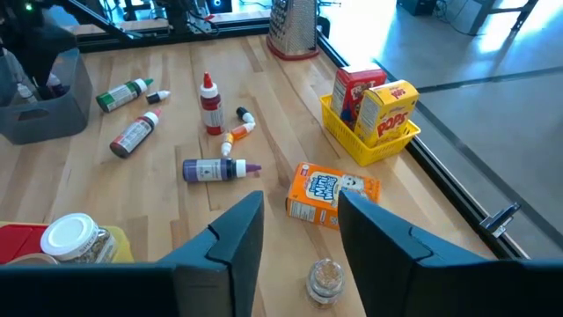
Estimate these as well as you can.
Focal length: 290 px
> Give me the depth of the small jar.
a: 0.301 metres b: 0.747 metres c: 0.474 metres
a
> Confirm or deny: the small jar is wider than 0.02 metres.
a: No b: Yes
b
